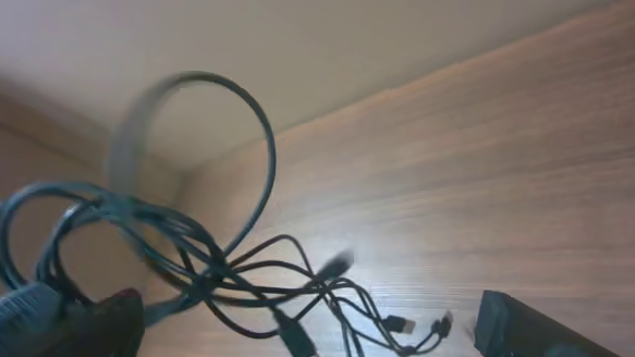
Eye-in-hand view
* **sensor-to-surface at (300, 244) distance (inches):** 25.5
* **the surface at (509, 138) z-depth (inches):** 18.9
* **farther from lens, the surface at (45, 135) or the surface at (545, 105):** surface at (45, 135)
